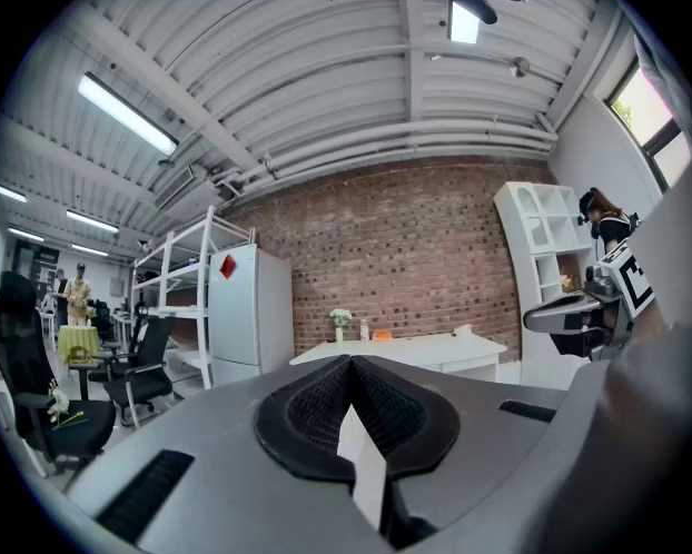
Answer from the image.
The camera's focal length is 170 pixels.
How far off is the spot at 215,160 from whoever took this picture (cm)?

156.8 cm

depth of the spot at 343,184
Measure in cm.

169.9 cm

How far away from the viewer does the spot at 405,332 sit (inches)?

53.3 in

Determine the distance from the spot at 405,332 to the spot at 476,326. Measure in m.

0.633 m

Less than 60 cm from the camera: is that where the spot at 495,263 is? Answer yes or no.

No

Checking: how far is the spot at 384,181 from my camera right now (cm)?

158.8 cm

